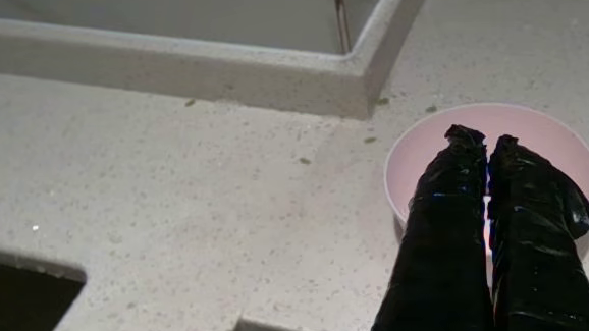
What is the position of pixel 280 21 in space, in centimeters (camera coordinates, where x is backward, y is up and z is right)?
(-48.6, 9.9, -0.7)

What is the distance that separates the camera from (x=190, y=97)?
0.550m

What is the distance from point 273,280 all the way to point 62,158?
0.676 feet

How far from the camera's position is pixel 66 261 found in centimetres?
45.5

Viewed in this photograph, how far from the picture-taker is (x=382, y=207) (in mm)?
435

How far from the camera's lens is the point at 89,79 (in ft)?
1.906

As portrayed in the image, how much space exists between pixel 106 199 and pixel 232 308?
0.455 feet

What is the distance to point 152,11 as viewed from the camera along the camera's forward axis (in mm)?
526

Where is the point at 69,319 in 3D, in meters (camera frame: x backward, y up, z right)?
(-0.421, -0.092, -0.130)

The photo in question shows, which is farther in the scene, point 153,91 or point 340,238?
point 153,91

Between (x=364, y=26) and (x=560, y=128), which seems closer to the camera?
(x=560, y=128)

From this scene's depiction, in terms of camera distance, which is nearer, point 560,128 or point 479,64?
point 560,128

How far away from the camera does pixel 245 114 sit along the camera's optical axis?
0.526 meters

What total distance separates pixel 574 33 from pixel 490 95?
0.109 metres

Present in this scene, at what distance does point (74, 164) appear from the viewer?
519 millimetres

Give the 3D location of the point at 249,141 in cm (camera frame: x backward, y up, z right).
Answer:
(-50.4, 1.7, -3.1)

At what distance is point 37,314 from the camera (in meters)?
0.518

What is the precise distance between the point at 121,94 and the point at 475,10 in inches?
12.00

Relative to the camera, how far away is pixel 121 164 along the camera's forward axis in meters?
0.510

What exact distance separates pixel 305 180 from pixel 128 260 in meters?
0.122

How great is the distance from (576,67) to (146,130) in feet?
1.093
